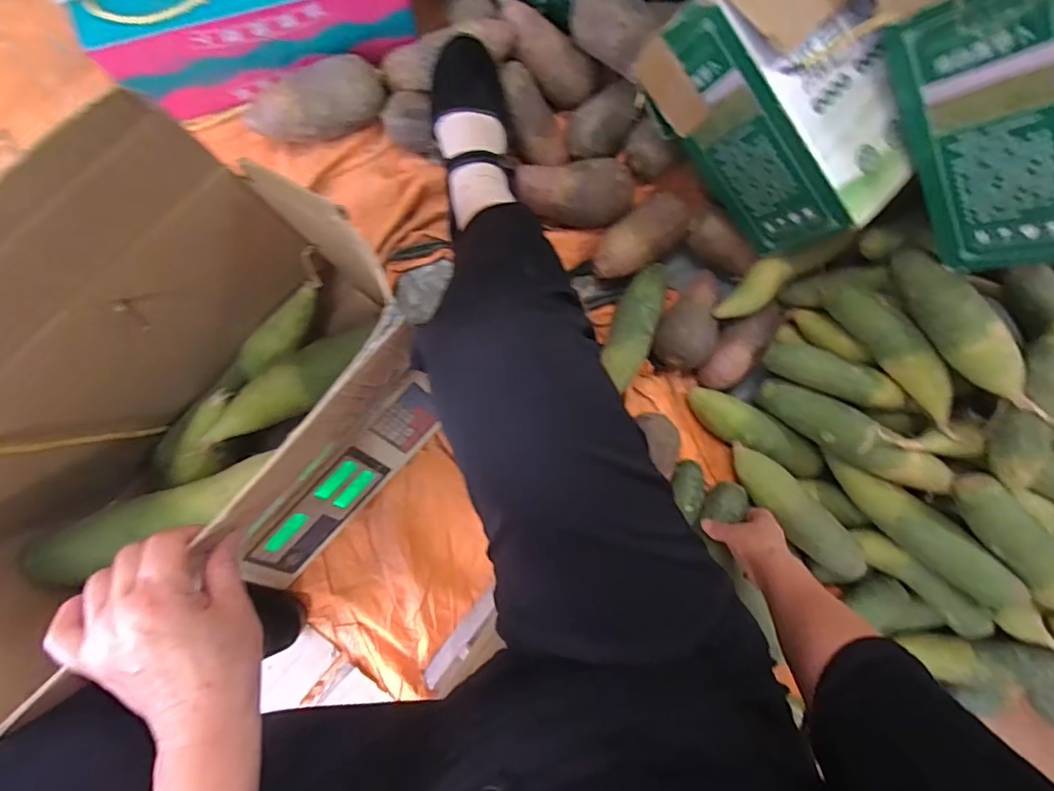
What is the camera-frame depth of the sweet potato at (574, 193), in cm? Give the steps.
Edges: (517, 196), (635, 186)
Physical size parallel to the image plane ≈ 14.7 cm
Apparent size = sqrt((635 - 517)^2 + (196 - 186)^2) = 118 px
Focal length ≈ 510 px
Depth = focal length * physical size / apparent size = 510 * 14.7 / 118 = 63.5 cm
